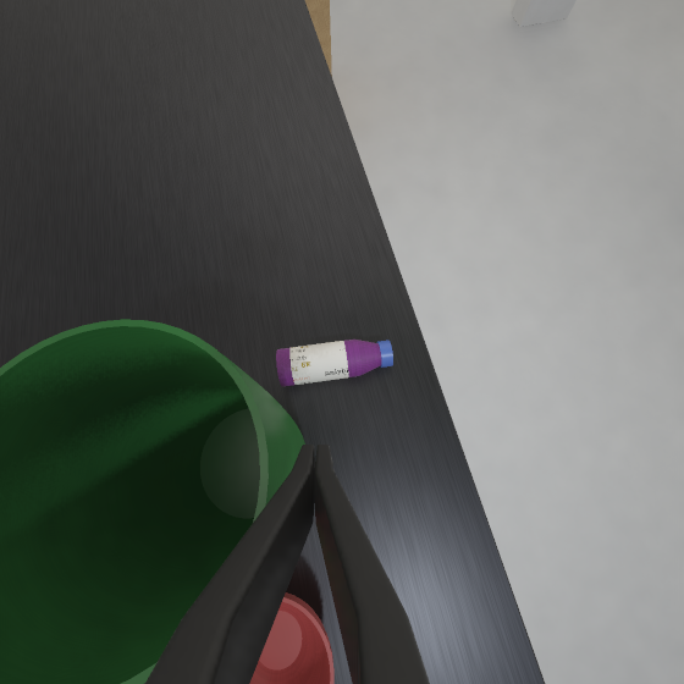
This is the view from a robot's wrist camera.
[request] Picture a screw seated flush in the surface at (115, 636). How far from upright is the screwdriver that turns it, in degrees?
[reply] 89
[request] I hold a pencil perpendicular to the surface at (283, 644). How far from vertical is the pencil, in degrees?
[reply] 0
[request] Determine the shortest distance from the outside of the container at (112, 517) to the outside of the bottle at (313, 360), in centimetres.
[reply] 2.3
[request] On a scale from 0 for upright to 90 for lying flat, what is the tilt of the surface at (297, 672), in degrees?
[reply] 44
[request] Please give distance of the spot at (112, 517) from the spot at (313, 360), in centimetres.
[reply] 20.4
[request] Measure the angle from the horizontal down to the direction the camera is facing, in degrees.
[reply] 72
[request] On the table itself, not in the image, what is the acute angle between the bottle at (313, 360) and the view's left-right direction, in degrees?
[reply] 8
